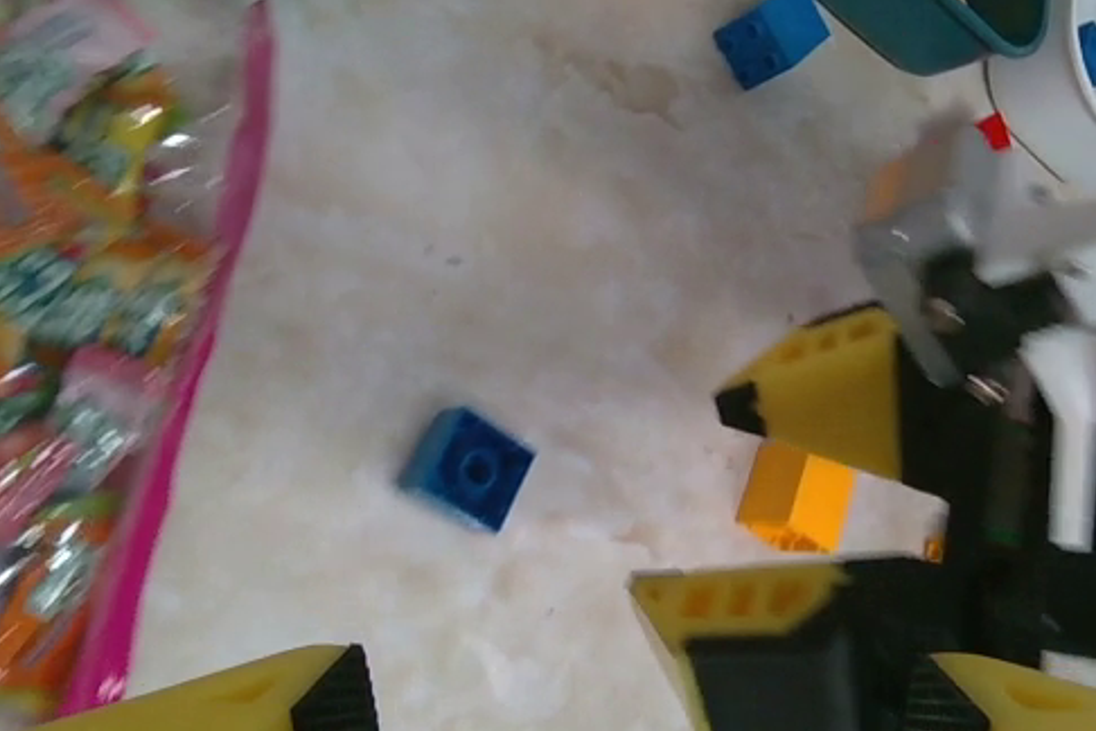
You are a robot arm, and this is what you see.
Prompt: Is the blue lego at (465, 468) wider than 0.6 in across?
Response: Yes.

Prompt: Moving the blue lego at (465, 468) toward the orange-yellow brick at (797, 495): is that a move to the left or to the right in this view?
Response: right

